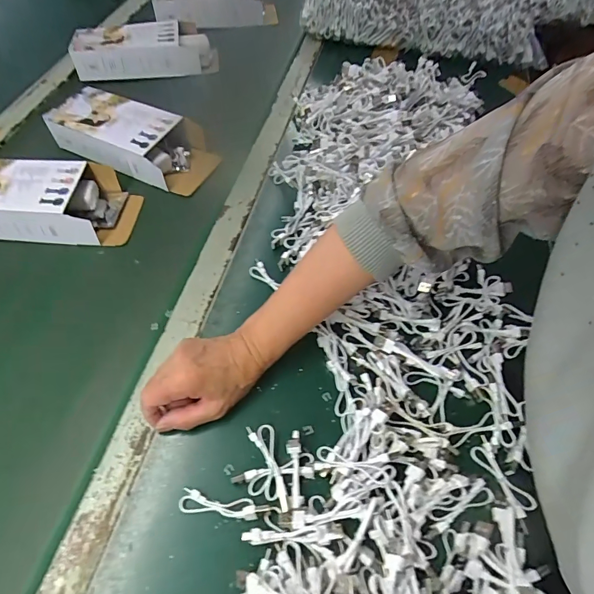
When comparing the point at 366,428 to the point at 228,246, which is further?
the point at 228,246

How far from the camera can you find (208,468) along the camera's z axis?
1.184ft

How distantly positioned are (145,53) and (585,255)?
2.372 feet

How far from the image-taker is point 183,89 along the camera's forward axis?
0.78 m

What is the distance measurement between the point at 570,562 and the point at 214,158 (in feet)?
1.96

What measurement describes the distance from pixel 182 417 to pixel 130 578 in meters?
0.13

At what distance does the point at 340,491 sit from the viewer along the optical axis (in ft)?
1.09

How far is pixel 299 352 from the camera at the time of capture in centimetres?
42.1

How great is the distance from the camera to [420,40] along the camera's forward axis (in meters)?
0.72

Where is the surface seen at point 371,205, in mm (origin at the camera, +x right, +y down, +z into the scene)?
(62, -75, 322)

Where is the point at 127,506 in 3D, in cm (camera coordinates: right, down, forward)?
(-15.1, 18.7, 34.7)

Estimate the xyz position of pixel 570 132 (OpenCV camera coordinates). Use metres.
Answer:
(0.154, -0.092, 0.219)

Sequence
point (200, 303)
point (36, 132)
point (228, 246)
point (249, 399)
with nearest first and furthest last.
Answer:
point (249, 399), point (200, 303), point (228, 246), point (36, 132)

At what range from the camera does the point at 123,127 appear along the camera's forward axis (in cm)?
56.2

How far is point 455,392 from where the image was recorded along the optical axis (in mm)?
396

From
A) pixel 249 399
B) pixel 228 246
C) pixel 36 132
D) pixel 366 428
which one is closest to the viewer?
pixel 366 428

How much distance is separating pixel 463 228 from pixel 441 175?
1.66 inches

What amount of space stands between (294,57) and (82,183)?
0.48 m

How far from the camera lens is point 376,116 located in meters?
0.55

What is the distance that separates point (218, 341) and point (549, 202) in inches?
11.62

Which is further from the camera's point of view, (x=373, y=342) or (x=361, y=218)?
(x=373, y=342)

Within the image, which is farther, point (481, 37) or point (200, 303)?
point (481, 37)

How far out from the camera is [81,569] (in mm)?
326
